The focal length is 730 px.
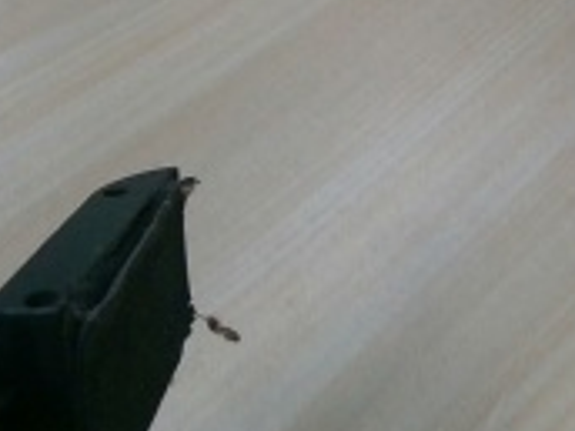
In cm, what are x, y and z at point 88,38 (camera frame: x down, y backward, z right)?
(-4.9, -20.1, -5.4)

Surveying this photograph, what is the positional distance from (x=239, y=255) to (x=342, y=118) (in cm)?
4.6

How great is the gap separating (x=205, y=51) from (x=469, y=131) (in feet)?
0.245

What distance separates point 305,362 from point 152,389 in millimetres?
75

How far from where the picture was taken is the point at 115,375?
73 mm

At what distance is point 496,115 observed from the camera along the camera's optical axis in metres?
0.187

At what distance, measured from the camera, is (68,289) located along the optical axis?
0.068 meters

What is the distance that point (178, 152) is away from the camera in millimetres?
182

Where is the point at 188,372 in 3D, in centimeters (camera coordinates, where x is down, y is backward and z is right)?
(3.2, -15.5, -2.0)

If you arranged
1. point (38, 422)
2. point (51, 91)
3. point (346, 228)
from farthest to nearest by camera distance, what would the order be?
point (51, 91) > point (346, 228) > point (38, 422)

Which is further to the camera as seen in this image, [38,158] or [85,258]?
[38,158]

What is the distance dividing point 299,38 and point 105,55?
53 millimetres

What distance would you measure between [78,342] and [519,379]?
11.2 centimetres

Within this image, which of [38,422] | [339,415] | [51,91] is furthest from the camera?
[51,91]

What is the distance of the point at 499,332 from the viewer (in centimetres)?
15.7

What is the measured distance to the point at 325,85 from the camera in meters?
0.192

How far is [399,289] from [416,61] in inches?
2.72

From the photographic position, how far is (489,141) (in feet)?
0.599

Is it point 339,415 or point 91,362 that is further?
point 339,415

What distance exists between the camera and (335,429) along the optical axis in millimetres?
148

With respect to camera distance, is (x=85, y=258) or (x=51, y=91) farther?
(x=51, y=91)

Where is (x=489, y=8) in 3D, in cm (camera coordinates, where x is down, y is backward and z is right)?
(-6.2, -20.7, 6.0)

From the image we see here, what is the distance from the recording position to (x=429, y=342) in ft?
0.513
